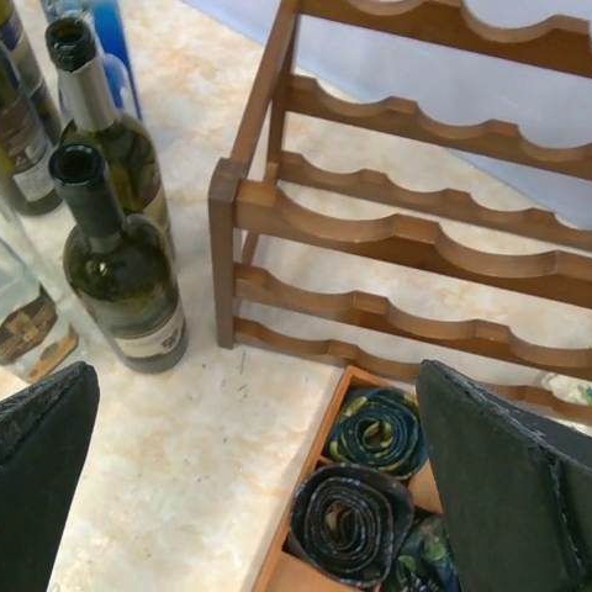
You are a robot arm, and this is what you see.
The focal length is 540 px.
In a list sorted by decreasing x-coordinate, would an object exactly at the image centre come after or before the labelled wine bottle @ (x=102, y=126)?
before
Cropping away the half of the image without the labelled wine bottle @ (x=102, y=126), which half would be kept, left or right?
left
